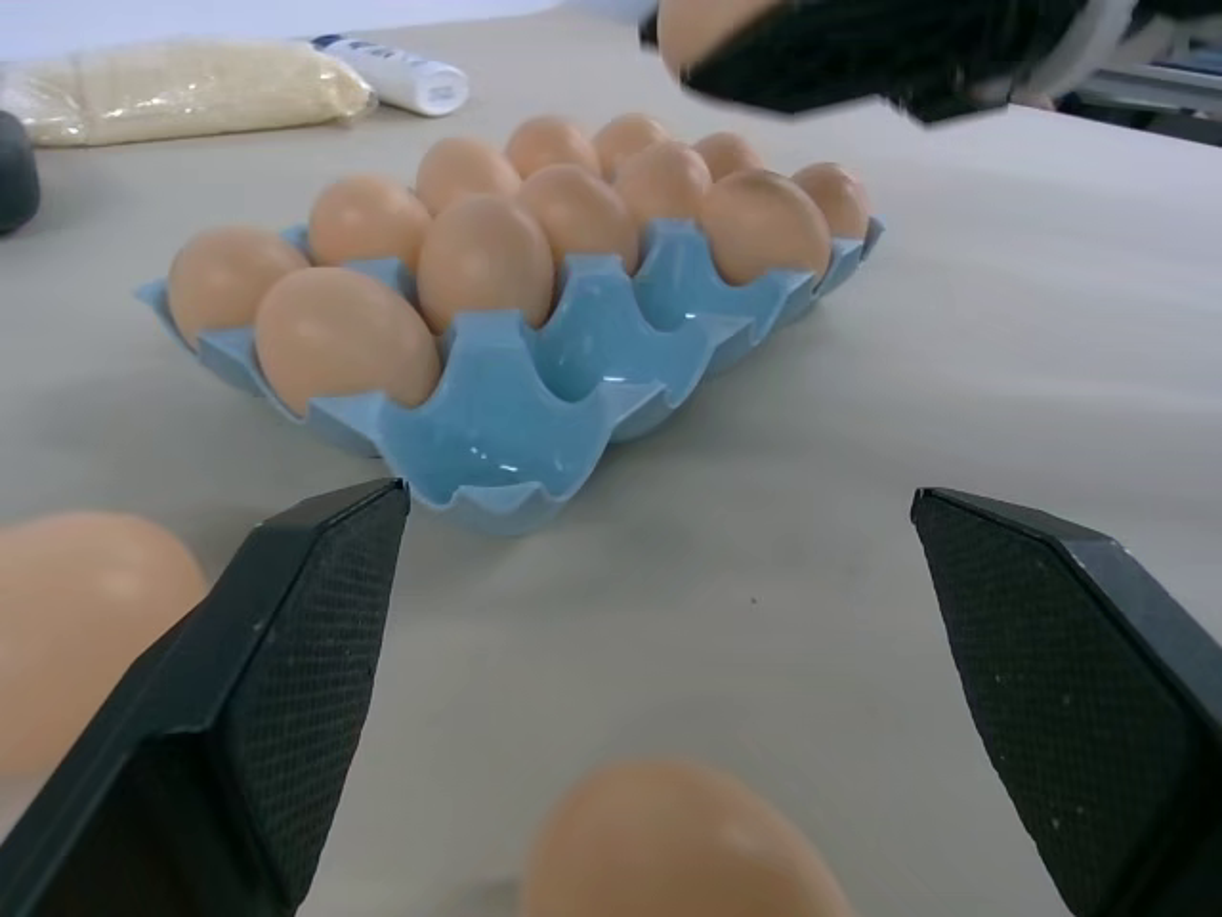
estimated width of the tan egg near column 337, row 335 - 39mm
